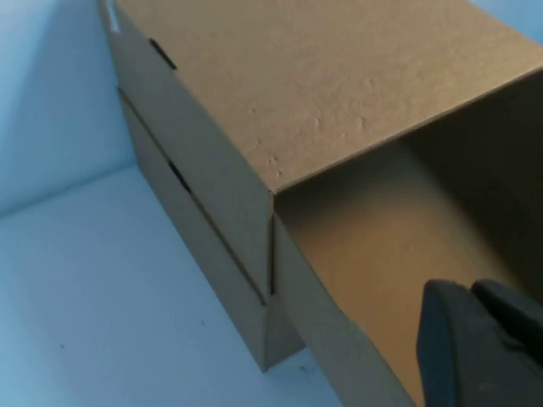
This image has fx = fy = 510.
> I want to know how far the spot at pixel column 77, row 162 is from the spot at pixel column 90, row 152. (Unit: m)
About 0.015 m.
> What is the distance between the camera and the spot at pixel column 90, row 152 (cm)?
Its depth is about 48.2 cm.
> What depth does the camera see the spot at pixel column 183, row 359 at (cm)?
Around 38.7 cm.
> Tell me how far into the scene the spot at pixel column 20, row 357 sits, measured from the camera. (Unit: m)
It's roughly 0.387 m from the lens.
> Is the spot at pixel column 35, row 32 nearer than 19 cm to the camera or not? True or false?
false
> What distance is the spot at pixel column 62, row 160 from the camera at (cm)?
It's about 47.3 cm away.
